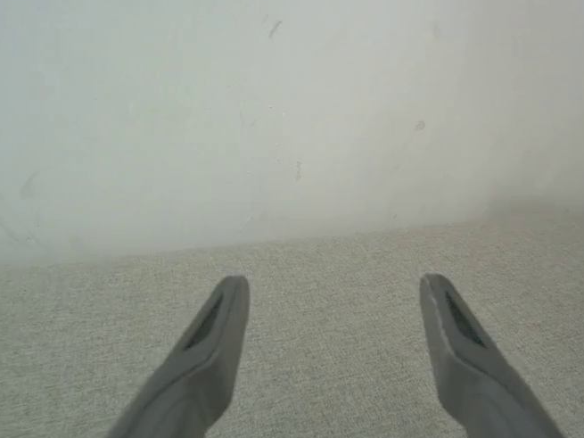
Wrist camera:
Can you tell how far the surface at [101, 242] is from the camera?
43.4cm

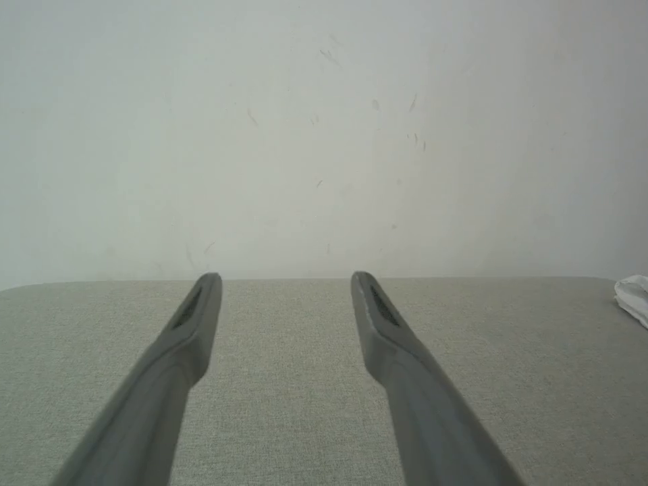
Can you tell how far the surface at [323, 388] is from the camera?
29.6cm

